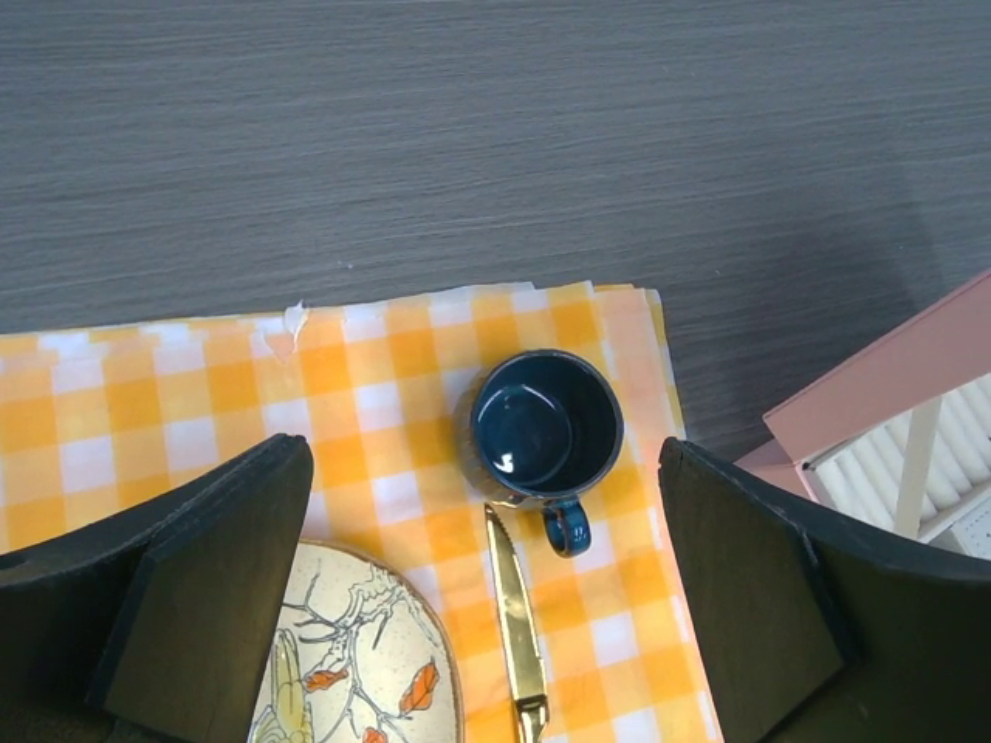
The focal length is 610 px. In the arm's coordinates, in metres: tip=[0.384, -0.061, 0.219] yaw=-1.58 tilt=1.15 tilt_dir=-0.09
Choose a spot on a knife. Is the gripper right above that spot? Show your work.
Knife: pixel (524, 666)
Where the gripper would land: (426, 501)
Gap right in the picture: about 0.054 m
Gap up in the picture: about -0.087 m
Picture right, in the arm's axes = (cos(yaw), sin(yaw)) = (cos(-1.58), sin(-1.58)) = (-0.009, -1.000)
Picture up, in the arm's axes = (-sin(yaw), cos(yaw)) = (1.000, -0.009)
Move = gap right * picture right + gap up * picture up = 0.054 * (-0.009, -1.000) + (-0.087) * (1.000, -0.009) = (-0.087, -0.053) m
New position = tip + move = (0.384, -0.061) + (-0.087, -0.053) = (0.297, -0.114) m
Length of the move = sqrt((-0.087)^2 + (-0.053)^2) = 0.102 m
Lined up (within 0.02 m)? 0.102 >= 0.02, so no
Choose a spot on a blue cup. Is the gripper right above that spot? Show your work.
Blue cup: pixel (542, 418)
Where the gripper would land: (426, 501)
Gap right in the picture: about 0.066 m
Gap up in the picture: about 0.048 m
Picture right, in the arm's axes = (cos(yaw), sin(yaw)) = (cos(-1.58), sin(-1.58)) = (-0.009, -1.000)
Picture up, in the arm's axes = (-sin(yaw), cos(yaw)) = (1.000, -0.009)
Move = gap right * picture right + gap up * picture up = 0.066 * (-0.009, -1.000) + 0.048 * (1.000, -0.009) = (0.047, -0.066) m
New position = tip + move = (0.384, -0.061) + (0.047, -0.066) = (0.431, -0.127) m
Length of the move = sqrt(0.047^2 + (-0.066)^2) = 0.081 m
Lined up (within 0.02 m)? 0.081 >= 0.02, so no
